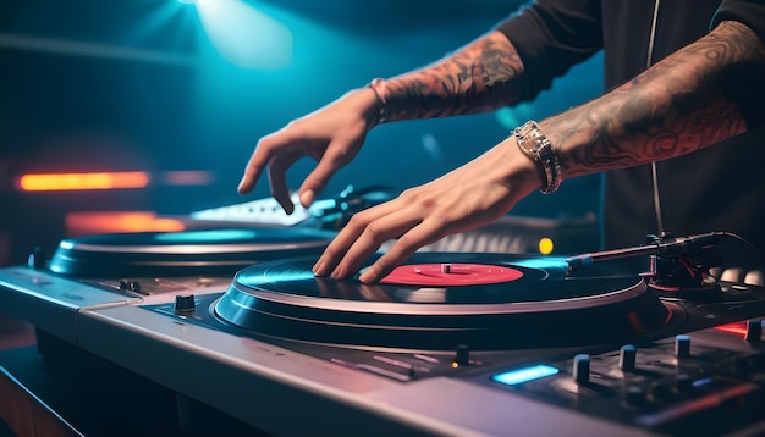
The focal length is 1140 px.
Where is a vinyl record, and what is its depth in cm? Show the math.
Position in the image: (445, 304)
Opposite edges: (218, 304), (669, 311)
Span in pixels = sqrt((669 - 218)^2 + (311 - 304)^2) = 451 px
Physical span ≈ 29.6 cm
Distance from the camera = focal length * physical span / span in pixels = 1140 * 29.6 / 451 = 74.8 cm
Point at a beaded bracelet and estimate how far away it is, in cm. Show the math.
Position in the image: (540, 155)
Opposite edges: (524, 123), (556, 189)
Span in pixels = sqrt((556 - 524)^2 + (189 - 123)^2) = 73 px
Physical span ≈ 5.5 cm
Distance from the camera = focal length * physical span / span in pixels = 1140 * 5.5 / 73 = 85.9 cm
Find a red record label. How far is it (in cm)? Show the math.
Position in the image: (451, 275)
Opposite edges: (380, 281), (522, 274)
Span in pixels = sqrt((522 - 380)^2 + (281 - 274)^2) = 142 px
Physical span ≈ 11.0 cm
Distance from the camera = focal length * physical span / span in pixels = 1140 * 11.0 / 142 = 88.3 cm
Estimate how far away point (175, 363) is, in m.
0.739
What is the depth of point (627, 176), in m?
1.199
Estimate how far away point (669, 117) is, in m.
0.840
